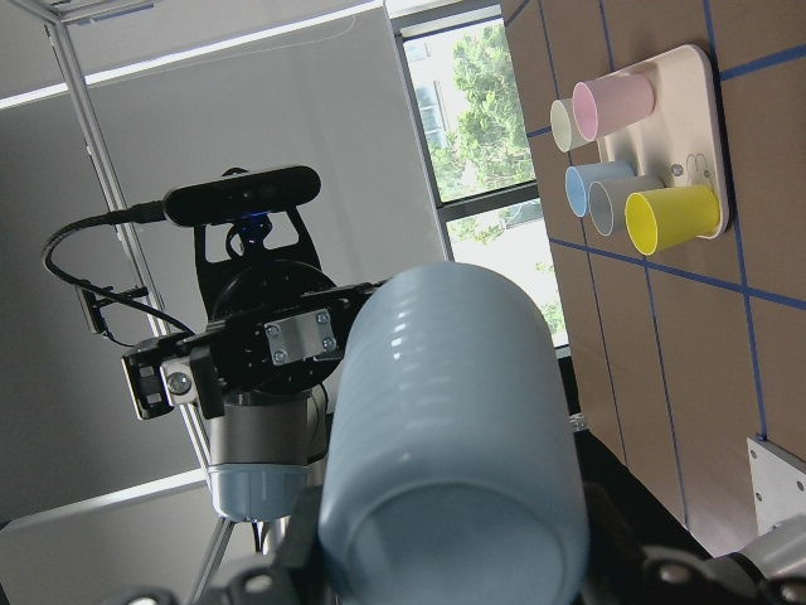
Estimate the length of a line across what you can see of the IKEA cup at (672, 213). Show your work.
True span ≈ 6.5 cm
Edge pixels: (664, 189), (682, 243)
Span in the image = √((682 - 664)² + (243 - 189)²) = 57 px
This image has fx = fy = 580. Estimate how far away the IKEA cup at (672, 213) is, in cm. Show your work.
Distance from the camera = focal length × true span / span in the image = 580 × 6.5 / 57 = 66.1 cm
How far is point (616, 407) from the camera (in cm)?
122.1
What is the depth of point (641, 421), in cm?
110.3
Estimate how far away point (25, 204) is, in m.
2.025
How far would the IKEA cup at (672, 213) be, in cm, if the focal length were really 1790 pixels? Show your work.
Distance from the camera = focal length × true span / span in the image = 1790 × 6.5 / 57 = 204.1 cm
